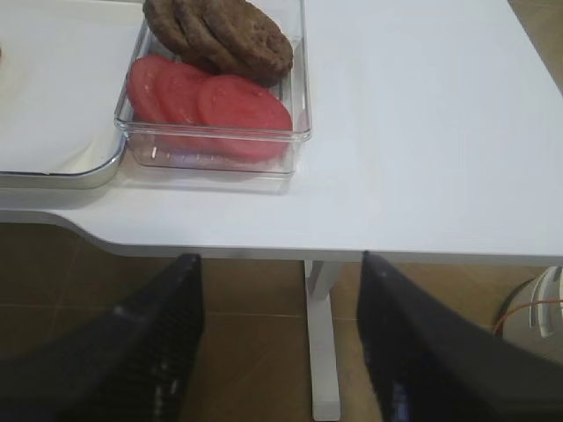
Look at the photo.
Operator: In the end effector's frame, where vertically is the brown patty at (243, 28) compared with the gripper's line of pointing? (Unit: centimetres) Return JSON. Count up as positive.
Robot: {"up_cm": 6.7}
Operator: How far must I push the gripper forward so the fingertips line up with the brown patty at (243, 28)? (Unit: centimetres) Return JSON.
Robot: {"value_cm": 28.4}
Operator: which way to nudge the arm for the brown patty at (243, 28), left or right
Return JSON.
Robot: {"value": "left"}
